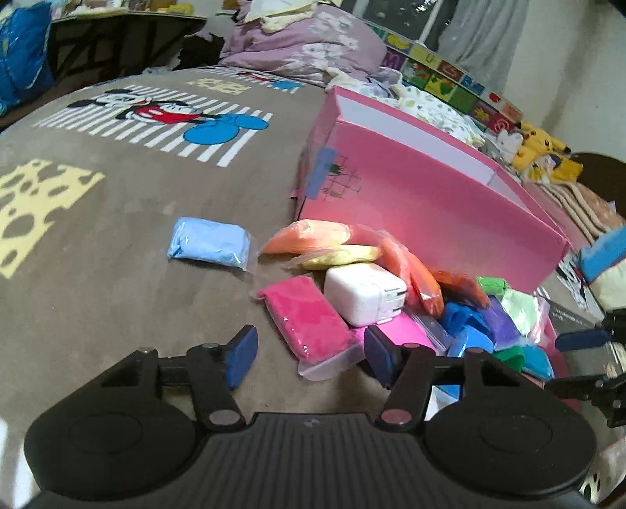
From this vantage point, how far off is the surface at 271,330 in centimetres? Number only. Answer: 16.7
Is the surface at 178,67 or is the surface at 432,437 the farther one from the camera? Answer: surface at 178,67
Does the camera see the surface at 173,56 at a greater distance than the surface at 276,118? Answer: Yes.
